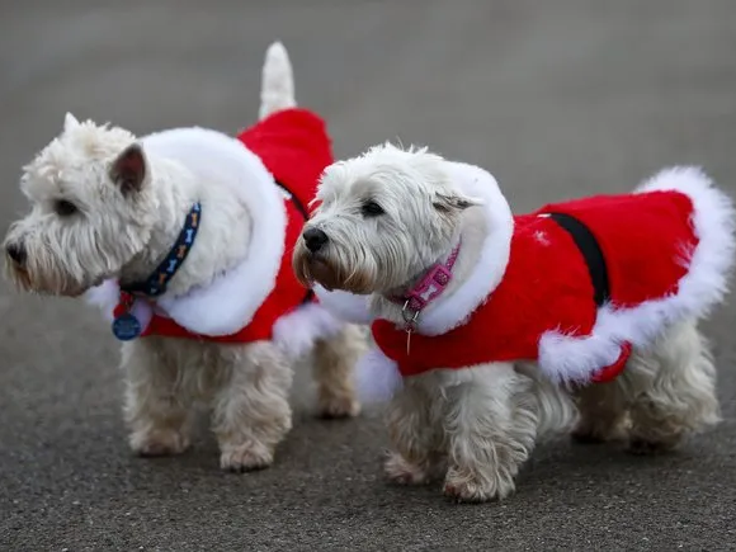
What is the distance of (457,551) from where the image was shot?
4.59 metres

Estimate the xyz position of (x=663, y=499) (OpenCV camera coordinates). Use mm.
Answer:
(1146, 868, 5008)

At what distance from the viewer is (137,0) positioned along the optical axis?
22.3 m

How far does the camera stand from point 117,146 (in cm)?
546

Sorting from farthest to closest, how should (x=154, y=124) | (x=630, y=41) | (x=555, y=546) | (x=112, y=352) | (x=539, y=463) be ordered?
(x=630, y=41), (x=154, y=124), (x=112, y=352), (x=539, y=463), (x=555, y=546)

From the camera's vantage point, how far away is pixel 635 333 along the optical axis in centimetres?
523

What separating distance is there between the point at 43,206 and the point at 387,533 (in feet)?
6.56

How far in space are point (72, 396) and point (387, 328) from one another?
2.29 metres

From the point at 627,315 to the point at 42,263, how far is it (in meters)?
2.41

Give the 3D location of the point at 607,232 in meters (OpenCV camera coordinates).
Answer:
(0.98, -0.18, 5.28)

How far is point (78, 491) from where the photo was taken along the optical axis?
17.7 feet

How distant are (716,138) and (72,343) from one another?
6518 millimetres

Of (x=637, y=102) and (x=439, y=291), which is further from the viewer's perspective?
(x=637, y=102)

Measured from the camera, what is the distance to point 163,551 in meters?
4.71

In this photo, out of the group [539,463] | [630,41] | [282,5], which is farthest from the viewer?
[282,5]

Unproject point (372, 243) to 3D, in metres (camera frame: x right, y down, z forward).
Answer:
(0.02, -0.12, 4.76)

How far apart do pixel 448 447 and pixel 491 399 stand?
38 centimetres

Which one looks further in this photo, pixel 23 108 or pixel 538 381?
pixel 23 108

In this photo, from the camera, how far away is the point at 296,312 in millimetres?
5811

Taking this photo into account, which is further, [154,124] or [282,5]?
[282,5]

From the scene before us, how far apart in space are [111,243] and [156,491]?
1058 millimetres

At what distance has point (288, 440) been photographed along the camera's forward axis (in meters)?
6.08

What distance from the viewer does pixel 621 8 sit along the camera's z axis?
18.8 m
